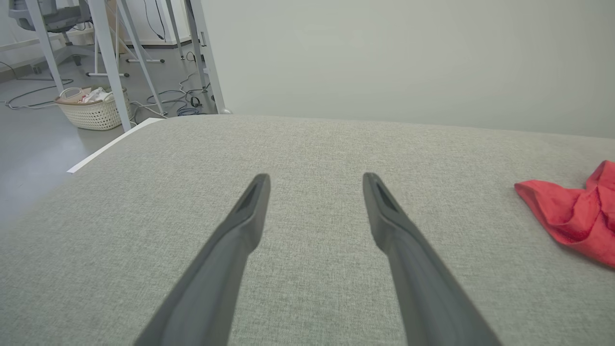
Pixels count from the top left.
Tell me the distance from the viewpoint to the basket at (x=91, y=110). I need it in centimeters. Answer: 102.2 centimeters
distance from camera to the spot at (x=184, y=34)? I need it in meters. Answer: 2.243 meters
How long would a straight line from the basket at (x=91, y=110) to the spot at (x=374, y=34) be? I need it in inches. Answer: 48.8 inches
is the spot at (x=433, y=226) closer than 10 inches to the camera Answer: Yes
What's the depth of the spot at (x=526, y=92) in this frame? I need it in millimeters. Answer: 495 millimeters
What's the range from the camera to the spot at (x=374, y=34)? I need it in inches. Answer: 19.6 inches
